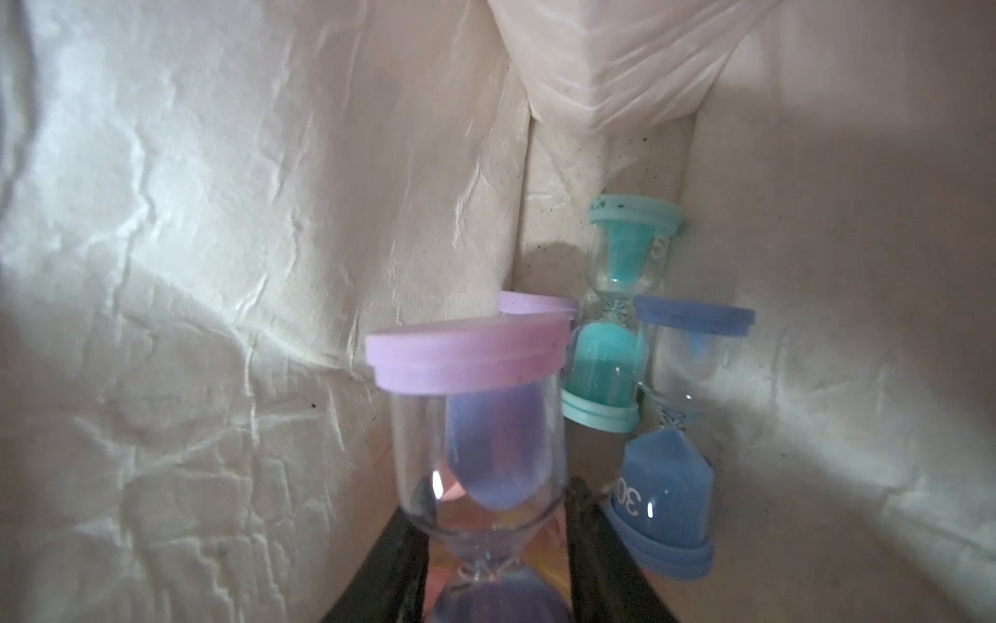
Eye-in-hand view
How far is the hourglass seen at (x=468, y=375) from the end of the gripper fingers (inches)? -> 2.1 inches
